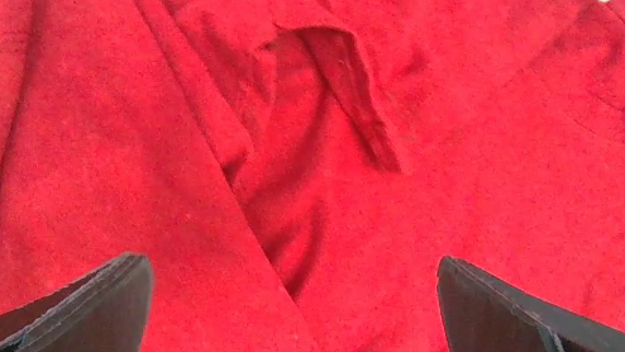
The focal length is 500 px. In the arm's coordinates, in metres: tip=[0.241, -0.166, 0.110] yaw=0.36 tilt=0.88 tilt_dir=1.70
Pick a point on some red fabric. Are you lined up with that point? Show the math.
Red fabric: pixel (439, 96)
Spot straight below the gripper: (248, 242)
Error right in the picture ≈ 0.102 m
Error up in the picture ≈ 0.072 m
Picture right, in the arm's axes = (cos(yaw), sin(yaw)) = (cos(0.36), sin(0.36)) = (0.936, 0.352)
Picture up, in the arm's axes = (-sin(yaw), cos(yaw)) = (-0.352, 0.936)
Move = error right · picture right + error up · picture up = 0.102 · (0.936, 0.352) + 0.072 · (-0.352, 0.936) = (0.070, 0.103) m
Goal = tip + move = (0.241, -0.166) + (0.070, 0.103) = (0.311, -0.063) m
Distance to move = √(0.070² + 0.103²) = 0.125 m
Lined up (within 0.02 m)? 0.125 ≥ 0.02, so no
